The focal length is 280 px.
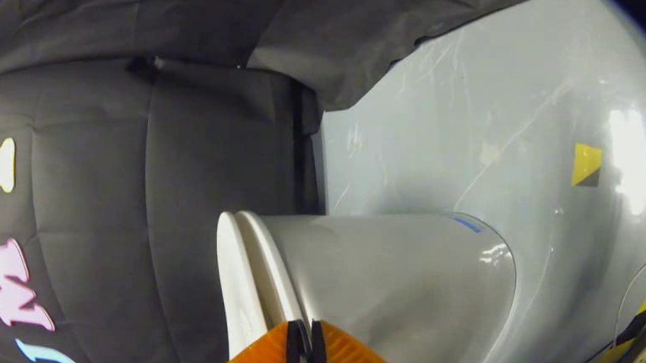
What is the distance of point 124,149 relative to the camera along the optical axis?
0.539m

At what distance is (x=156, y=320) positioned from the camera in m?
0.584

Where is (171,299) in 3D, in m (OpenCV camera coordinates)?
(-0.415, 0.360, 0.610)

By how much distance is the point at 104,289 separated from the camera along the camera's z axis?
50.7cm

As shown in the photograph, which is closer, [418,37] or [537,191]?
[537,191]

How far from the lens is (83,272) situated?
477 millimetres

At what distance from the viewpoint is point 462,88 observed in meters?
0.353

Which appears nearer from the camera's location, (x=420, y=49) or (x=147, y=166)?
(x=420, y=49)

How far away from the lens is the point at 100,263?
0.507 m

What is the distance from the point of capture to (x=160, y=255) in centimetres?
59.5

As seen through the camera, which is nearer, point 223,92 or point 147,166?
point 147,166

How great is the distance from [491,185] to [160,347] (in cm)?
95.0

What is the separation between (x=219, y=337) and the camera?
2.246 ft

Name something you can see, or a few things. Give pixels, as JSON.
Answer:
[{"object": "toilet", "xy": [402, 294]}, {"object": "small yellow-and-black sticker", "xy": [586, 165]}]

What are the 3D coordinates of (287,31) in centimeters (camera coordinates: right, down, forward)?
(-7.8, -42.1, 57.6)

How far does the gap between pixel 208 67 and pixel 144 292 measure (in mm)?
711

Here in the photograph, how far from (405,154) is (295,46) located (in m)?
0.420

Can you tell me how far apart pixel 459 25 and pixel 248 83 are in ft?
1.809
